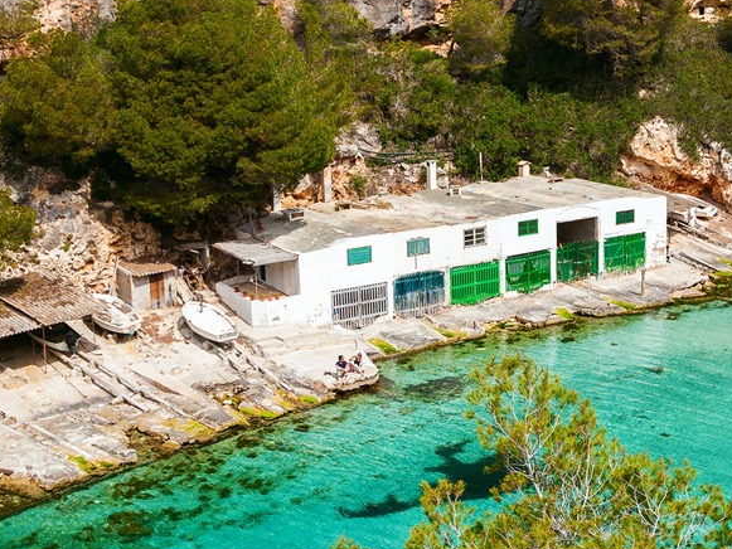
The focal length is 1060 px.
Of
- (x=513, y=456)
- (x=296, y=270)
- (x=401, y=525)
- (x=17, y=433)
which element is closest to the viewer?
(x=513, y=456)

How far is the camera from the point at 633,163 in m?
42.3

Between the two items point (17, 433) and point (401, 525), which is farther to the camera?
point (17, 433)

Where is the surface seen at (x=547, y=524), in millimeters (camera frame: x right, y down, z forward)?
(1859, 2536, 10765)

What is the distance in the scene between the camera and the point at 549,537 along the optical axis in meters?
10.6

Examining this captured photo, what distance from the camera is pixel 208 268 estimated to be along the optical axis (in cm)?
3422

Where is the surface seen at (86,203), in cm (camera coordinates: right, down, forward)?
(-823, -221, 3398)

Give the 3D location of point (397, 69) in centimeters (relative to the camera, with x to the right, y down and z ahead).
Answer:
(135, -833, 4315)

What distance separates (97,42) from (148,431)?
55.8 feet

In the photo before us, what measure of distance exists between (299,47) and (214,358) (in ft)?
50.5

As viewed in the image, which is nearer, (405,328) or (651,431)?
(651,431)

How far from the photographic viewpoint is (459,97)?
142 feet

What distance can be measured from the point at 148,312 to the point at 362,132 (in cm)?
1317

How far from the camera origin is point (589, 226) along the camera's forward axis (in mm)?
35733

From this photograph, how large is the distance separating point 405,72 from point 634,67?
952 centimetres

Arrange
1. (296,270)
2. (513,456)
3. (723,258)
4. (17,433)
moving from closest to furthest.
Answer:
(513,456)
(17,433)
(296,270)
(723,258)

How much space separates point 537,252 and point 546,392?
74.7 ft

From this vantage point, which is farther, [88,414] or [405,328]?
[405,328]

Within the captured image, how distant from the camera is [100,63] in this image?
1374 inches

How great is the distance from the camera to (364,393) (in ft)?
90.2

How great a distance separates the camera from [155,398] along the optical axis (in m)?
27.2

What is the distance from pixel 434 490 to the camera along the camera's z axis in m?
11.1

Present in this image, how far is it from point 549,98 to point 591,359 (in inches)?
670
